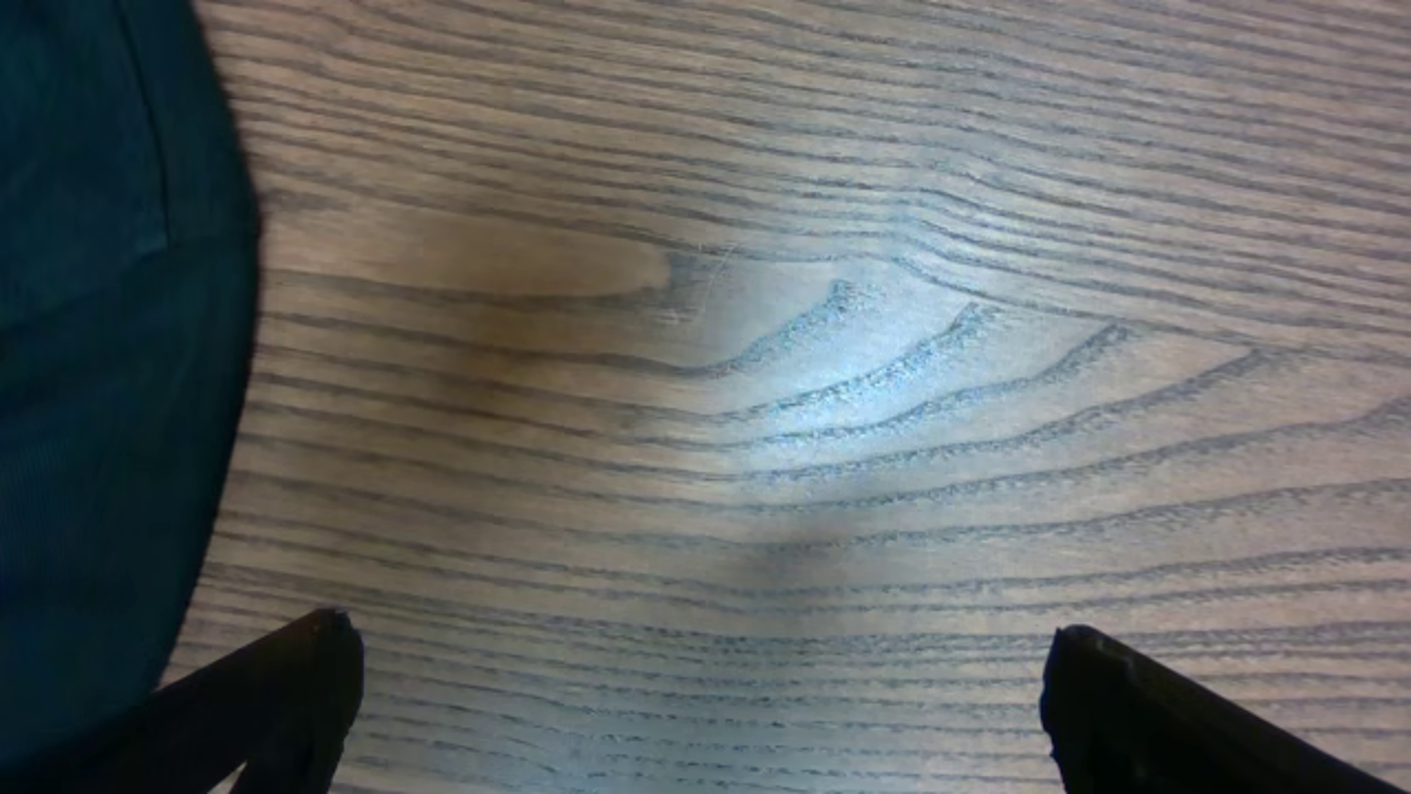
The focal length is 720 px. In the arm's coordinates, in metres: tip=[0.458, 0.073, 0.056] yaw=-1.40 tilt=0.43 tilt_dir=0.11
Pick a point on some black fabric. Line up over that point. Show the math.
Black fabric: at (124, 186)
Going straight down, the gripper lands at: (694, 546)
Error right in the picture ≈ -0.114 m
Error up in the picture ≈ 0.074 m
Picture right, in the arm's axes = (cos(yaw), sin(yaw)) = (cos(-1.40), sin(-1.40)) = (0.170, -0.985)
Picture up, in the arm's axes = (-sin(yaw), cos(yaw)) = (0.985, 0.170)
Move = error right × picture right + error up × picture up = -0.114 × (0.170, -0.985) + 0.074 × (0.985, 0.170) = (0.054, 0.125) m
Goal = tip + move = (0.458, 0.073) + (0.054, 0.125) = (0.512, 0.198) m
Length of the move = √(0.054² + 0.125²) = 0.136 m
Already lined up (within 0.02 m)? 0.136 ≥ 0.02, so no
